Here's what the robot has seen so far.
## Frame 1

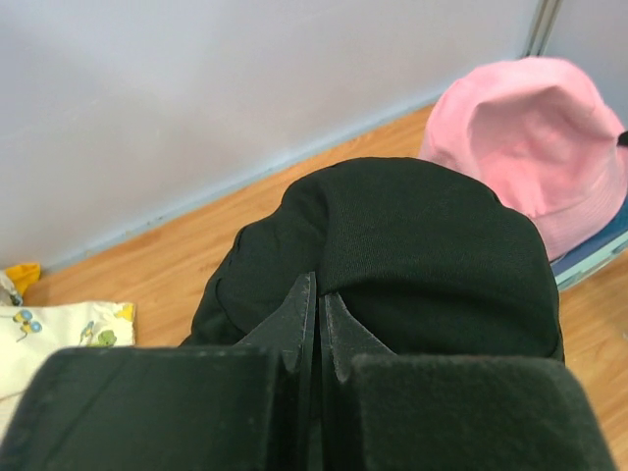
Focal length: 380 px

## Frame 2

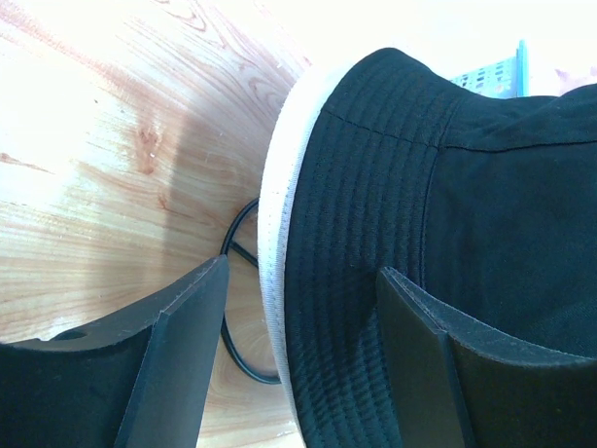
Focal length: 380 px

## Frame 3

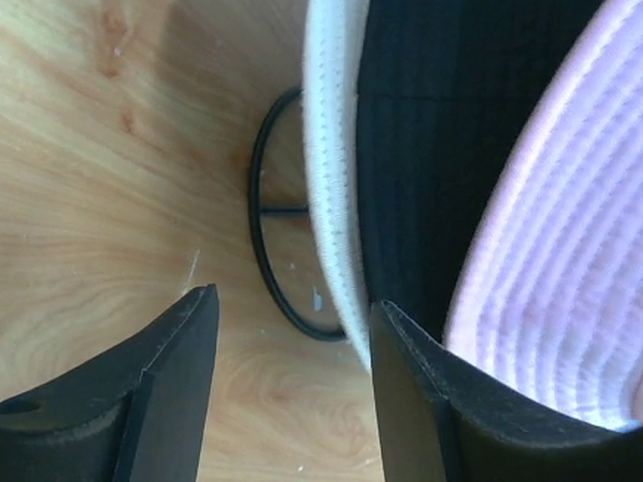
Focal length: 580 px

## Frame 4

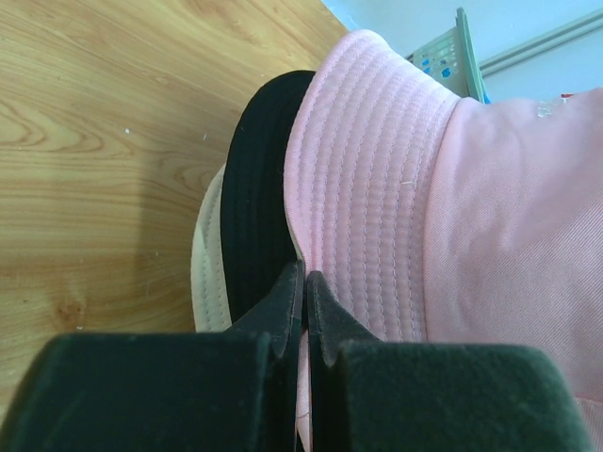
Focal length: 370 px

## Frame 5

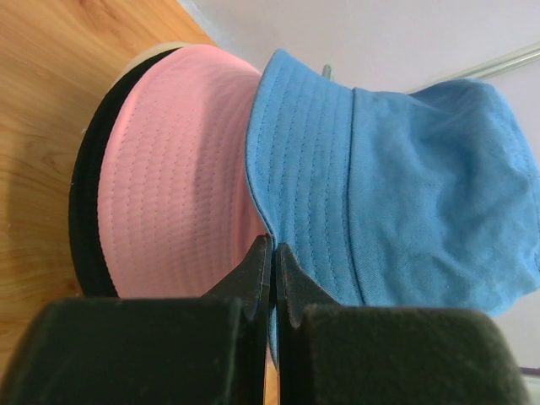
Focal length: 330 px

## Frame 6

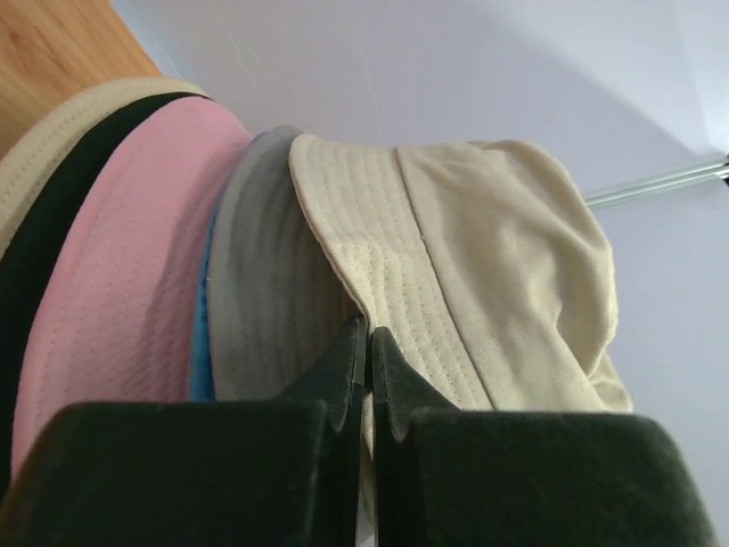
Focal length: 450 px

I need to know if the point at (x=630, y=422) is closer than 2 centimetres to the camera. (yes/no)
No

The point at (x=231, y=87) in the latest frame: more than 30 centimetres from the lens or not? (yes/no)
Yes

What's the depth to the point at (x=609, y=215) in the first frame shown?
The distance between the camera and the point at (x=609, y=215) in the first frame shown comes out to 40.2 centimetres.

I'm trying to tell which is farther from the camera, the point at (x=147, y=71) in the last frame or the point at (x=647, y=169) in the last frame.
Out of the point at (x=147, y=71) in the last frame and the point at (x=647, y=169) in the last frame, the one further from the camera is the point at (x=647, y=169) in the last frame.

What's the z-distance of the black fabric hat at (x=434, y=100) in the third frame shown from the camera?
The camera depth at the black fabric hat at (x=434, y=100) in the third frame shown is 16.7 centimetres.

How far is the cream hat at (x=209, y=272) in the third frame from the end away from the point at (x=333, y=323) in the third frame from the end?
The direct distance between the cream hat at (x=209, y=272) in the third frame from the end and the point at (x=333, y=323) in the third frame from the end works out to 9.0 centimetres.

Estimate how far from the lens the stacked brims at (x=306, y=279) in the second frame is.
Seen from the camera, the stacked brims at (x=306, y=279) in the second frame lies at a depth of 14.9 centimetres.

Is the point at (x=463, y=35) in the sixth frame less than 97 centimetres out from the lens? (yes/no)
Yes

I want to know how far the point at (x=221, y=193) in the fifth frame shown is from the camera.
The range from the camera to the point at (x=221, y=193) in the fifth frame shown is 15.9 centimetres.

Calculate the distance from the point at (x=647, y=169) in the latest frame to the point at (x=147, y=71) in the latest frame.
The 3D distance between the point at (x=647, y=169) in the latest frame and the point at (x=147, y=71) in the latest frame comes to 93.3 centimetres.

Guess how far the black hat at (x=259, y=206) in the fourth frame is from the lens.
The distance between the lens and the black hat at (x=259, y=206) in the fourth frame is 16.2 centimetres.

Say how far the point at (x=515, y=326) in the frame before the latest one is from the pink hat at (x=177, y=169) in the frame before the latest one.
The distance of the point at (x=515, y=326) in the frame before the latest one from the pink hat at (x=177, y=169) in the frame before the latest one is about 83.3 centimetres.

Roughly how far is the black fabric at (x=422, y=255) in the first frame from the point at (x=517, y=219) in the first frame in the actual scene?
A straight line from the black fabric at (x=422, y=255) in the first frame to the point at (x=517, y=219) in the first frame would be 5.0 centimetres long.

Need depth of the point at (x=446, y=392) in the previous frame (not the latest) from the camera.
The image puts the point at (x=446, y=392) in the previous frame (not the latest) at a depth of 2.9 centimetres.

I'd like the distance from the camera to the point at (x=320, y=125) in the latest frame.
The point at (x=320, y=125) in the latest frame sits 67.2 centimetres from the camera.

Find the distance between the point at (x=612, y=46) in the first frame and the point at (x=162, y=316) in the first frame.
As the crow flies, the point at (x=612, y=46) in the first frame to the point at (x=162, y=316) in the first frame is 91.0 centimetres.

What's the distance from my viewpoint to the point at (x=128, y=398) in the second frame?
The range from the camera to the point at (x=128, y=398) in the second frame is 6.8 centimetres.

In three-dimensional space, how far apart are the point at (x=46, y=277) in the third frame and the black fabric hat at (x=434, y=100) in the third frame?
The point at (x=46, y=277) in the third frame and the black fabric hat at (x=434, y=100) in the third frame are 13.5 centimetres apart.

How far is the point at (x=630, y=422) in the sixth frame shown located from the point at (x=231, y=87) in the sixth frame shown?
The point at (x=231, y=87) in the sixth frame shown lies at a distance from the point at (x=630, y=422) in the sixth frame shown of about 64.4 centimetres.

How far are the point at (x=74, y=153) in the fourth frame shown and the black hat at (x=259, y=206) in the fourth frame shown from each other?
The straight-line distance between the point at (x=74, y=153) in the fourth frame shown and the black hat at (x=259, y=206) in the fourth frame shown is 11.4 centimetres.

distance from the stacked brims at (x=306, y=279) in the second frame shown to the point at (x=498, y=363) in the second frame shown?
A straight line from the stacked brims at (x=306, y=279) in the second frame shown to the point at (x=498, y=363) in the second frame shown would be 9.7 centimetres long.

